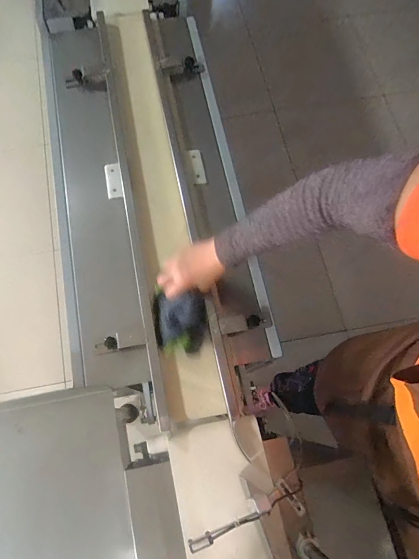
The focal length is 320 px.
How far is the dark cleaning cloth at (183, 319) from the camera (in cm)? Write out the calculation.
Edge pixels: (189, 291), (189, 354)
Real span ~ 11.4 cm
Span in pixels = 354 - 291 = 63 px
Depth = focal length * real span / span in pixels = 320 * 11.4 / 63 = 57.9 cm
